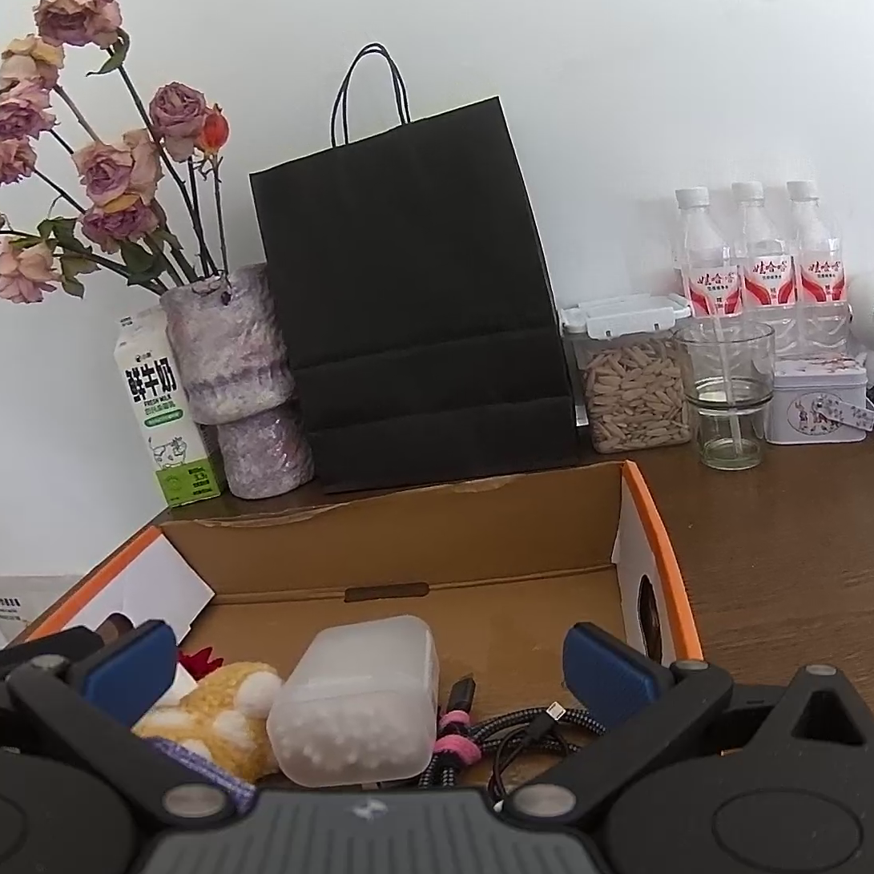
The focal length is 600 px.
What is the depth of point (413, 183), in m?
0.464
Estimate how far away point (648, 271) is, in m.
0.522
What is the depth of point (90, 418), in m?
0.812
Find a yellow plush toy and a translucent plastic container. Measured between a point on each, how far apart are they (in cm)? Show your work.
Yellow plush toy: at (217, 721), depth ≈ 23.1 cm
Translucent plastic container: at (355, 714), depth ≈ 22.1 cm
Gap across the image ≈ 5.9 cm
Depth gap = 23.1 - 22.1 = 1.0 cm
Straight-line distance = sqrt(gap across the image^2 + depth gap^2) = sqrt(5.9^2 + 1.0^2) = 6.0 cm
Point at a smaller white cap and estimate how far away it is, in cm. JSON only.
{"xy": [689, 197], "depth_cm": 44.8}
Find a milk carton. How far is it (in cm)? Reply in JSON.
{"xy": [146, 360], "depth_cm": 62.8}
